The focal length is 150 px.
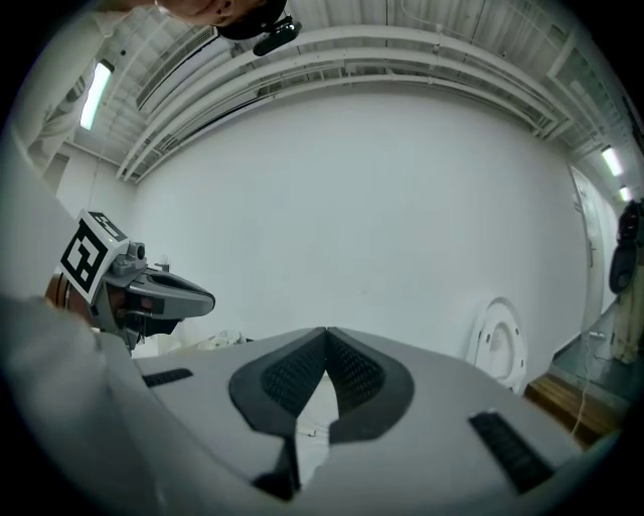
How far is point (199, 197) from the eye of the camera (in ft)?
3.294

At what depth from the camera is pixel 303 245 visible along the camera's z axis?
0.786 m

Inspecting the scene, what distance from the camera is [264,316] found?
2.579ft

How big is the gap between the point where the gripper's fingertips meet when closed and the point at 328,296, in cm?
65.0

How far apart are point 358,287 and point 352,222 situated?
327 millimetres

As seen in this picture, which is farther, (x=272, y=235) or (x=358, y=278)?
(x=272, y=235)

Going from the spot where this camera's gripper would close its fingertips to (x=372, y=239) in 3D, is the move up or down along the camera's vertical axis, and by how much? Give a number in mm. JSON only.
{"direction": "up", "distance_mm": 123}

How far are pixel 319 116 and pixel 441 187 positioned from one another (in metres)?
0.943

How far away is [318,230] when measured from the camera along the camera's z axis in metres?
0.780

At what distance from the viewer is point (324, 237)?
77.1cm

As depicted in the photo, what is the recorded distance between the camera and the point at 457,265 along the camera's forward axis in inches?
24.89

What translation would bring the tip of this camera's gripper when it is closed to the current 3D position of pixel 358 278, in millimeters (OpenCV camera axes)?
(168, 68, 612)

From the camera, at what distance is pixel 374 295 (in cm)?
69.6

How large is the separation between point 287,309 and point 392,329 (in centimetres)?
54.7

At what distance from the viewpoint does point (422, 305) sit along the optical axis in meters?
0.648

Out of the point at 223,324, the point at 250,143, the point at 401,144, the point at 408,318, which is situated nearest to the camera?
the point at 408,318

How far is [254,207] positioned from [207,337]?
979 millimetres

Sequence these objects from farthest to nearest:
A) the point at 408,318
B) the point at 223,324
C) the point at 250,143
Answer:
the point at 250,143, the point at 223,324, the point at 408,318

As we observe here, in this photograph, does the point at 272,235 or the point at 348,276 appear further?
the point at 272,235

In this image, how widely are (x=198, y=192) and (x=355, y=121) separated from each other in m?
1.340

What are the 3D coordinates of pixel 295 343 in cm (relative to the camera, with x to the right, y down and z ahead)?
(-1.9, 5.6, 8.6)

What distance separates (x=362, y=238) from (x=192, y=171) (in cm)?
166.4

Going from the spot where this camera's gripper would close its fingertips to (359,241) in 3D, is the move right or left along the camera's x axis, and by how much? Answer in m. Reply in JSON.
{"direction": "right", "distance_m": 0.176}

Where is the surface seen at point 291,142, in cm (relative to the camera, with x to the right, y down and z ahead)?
(-23.2, -75.2, 88.3)

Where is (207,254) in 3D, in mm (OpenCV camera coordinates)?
(-830, 6, 915)

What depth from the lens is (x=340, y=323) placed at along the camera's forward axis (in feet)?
2.330

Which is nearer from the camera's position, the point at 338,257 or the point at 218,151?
the point at 338,257
